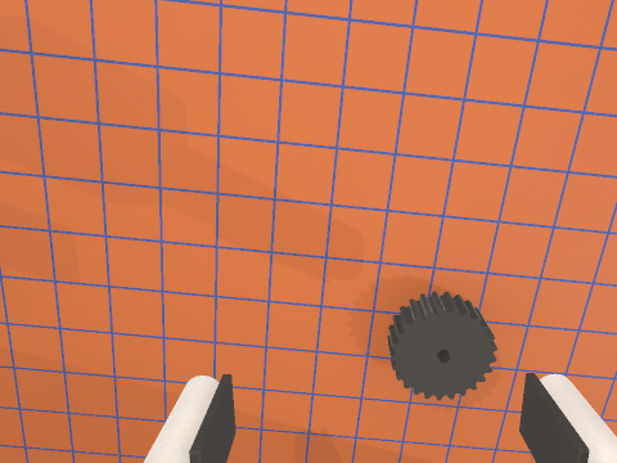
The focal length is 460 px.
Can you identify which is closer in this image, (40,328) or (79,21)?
(79,21)

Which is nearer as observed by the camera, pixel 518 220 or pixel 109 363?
pixel 518 220

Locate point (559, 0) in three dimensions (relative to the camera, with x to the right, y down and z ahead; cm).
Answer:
(7.7, -7.1, 13.5)

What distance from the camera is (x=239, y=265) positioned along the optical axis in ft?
0.559

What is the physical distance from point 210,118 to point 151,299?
0.072m

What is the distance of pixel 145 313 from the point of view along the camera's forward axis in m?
0.180

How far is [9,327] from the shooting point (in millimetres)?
186

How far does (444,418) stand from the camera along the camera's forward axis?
18.5 centimetres

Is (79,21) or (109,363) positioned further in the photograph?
(109,363)

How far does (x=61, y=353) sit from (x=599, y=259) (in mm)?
209

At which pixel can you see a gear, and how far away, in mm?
(435, 333), 158 mm

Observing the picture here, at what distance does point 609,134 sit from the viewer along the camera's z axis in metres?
0.146

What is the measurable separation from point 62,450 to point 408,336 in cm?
15.8

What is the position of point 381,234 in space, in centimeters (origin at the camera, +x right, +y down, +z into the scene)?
(2.6, 0.1, 16.3)

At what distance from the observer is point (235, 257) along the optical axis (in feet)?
0.556

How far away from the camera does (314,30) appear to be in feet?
0.470

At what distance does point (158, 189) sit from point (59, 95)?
1.67 inches

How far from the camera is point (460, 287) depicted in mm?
167
